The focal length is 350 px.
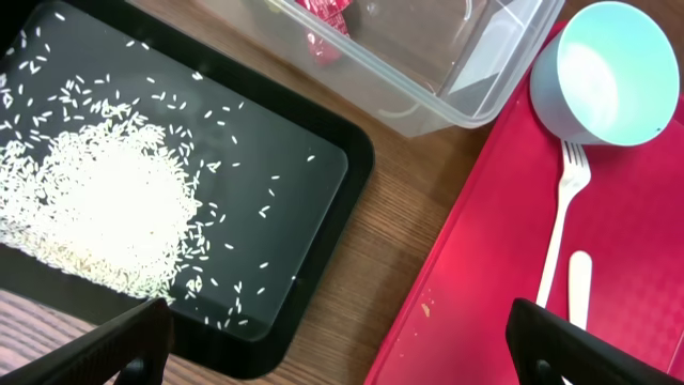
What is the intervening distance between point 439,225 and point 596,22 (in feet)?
0.73

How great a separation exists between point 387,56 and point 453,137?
9.0cm

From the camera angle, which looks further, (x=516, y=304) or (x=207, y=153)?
(x=207, y=153)

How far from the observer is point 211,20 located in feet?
0.87

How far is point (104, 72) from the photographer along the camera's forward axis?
247 mm

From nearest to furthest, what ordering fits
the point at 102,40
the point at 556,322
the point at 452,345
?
the point at 556,322 → the point at 102,40 → the point at 452,345

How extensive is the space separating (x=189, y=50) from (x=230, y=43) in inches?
1.36

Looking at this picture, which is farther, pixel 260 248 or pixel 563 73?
pixel 563 73

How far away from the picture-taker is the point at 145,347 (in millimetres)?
83

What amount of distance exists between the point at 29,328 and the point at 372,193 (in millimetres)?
262

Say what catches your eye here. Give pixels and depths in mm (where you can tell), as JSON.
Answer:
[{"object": "clear tub", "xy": [449, 64]}, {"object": "black tray", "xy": [311, 215], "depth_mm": 273}, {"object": "bowl", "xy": [604, 68], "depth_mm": 329}, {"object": "red tray", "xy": [641, 299], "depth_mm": 333}]

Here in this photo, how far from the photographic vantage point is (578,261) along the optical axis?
31.9cm

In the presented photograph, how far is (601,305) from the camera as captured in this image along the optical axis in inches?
12.76

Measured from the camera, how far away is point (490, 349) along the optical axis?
0.30m

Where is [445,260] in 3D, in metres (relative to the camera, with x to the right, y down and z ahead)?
(0.087, 0.057, 0.294)

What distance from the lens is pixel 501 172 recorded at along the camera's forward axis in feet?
1.01

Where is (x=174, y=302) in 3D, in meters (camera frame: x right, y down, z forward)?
(-0.122, 0.079, 0.251)

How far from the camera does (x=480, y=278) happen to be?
0.30m
